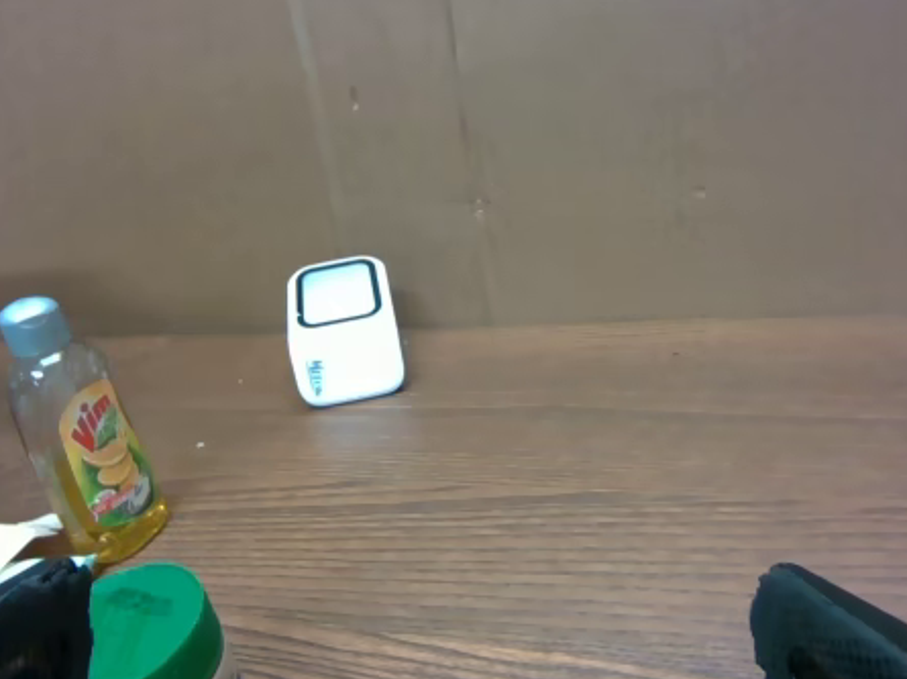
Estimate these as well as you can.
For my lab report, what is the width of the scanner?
89 millimeters.

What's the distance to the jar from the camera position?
235 millimeters.

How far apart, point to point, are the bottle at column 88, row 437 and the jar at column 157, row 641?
186 millimeters.

